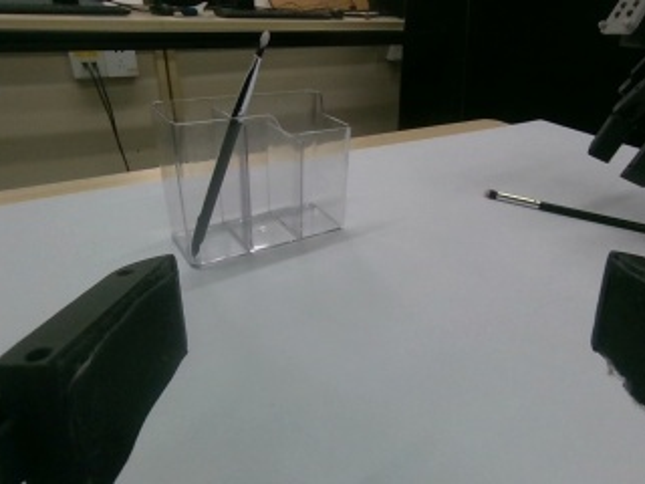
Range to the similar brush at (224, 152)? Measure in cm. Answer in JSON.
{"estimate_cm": 27.6}
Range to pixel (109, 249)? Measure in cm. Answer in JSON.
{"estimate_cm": 32.7}
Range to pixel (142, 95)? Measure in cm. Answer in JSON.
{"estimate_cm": 141.1}
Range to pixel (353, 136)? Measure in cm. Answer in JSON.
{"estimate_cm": 196.6}
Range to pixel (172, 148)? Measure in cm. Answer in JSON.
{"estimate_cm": 27.0}
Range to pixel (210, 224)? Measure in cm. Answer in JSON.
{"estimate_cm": 29.6}
